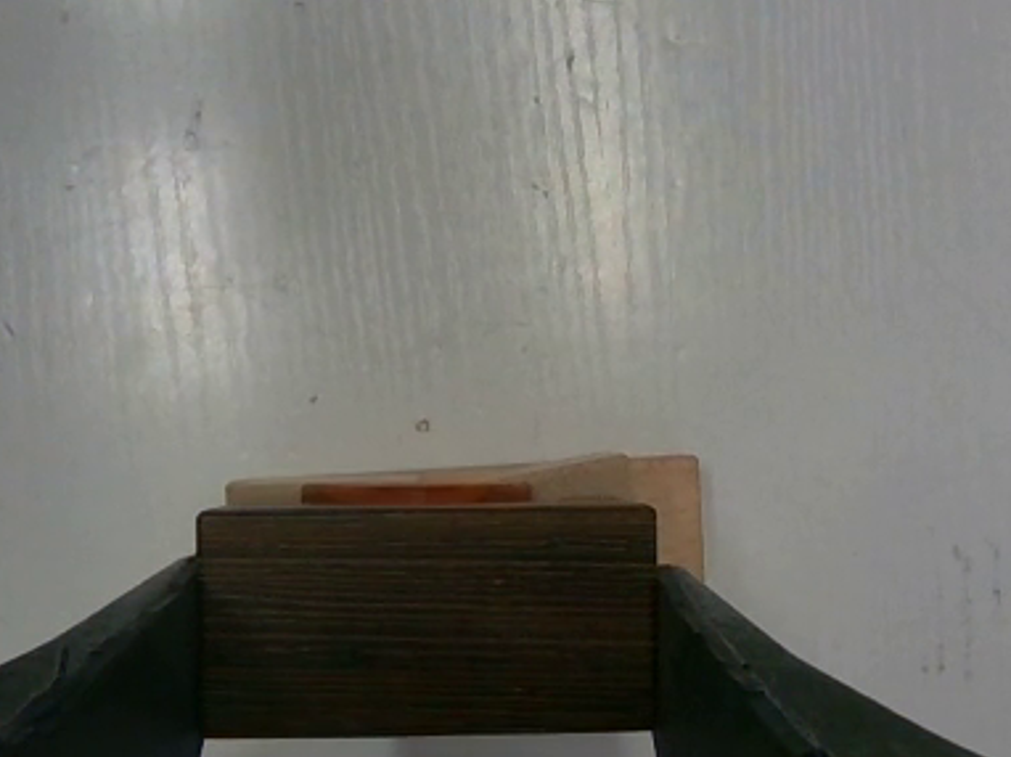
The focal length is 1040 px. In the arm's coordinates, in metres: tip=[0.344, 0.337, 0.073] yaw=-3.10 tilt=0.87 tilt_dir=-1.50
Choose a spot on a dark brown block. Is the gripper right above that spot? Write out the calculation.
Dark brown block: at (427, 612)
Spot straight below the gripper: (430, 587)
Error right in the picture ≈ 0.001 m
Error up in the picture ≈ -0.002 m
Picture right, in the arm's axes = (cos(yaw), sin(yaw)) = (cos(-3.10), sin(-3.10)) = (-0.999, -0.042)
Picture up, in the arm's axes = (-sin(yaw), cos(yaw)) = (0.042, -0.999)
Move = error right × picture right + error up × picture up = 0.001 × (-0.999, -0.042) + (-0.002) × (0.042, -0.999) = (-0.001, 0.002) m
New position = tip + move = (0.344, 0.337) + (-0.001, 0.002) = (0.343, 0.339) m
Distance to move = √((-0.001)² + 0.002²) = 0.002 m
Lined up (within 0.02 m)? 0.002 < 0.02, so yes
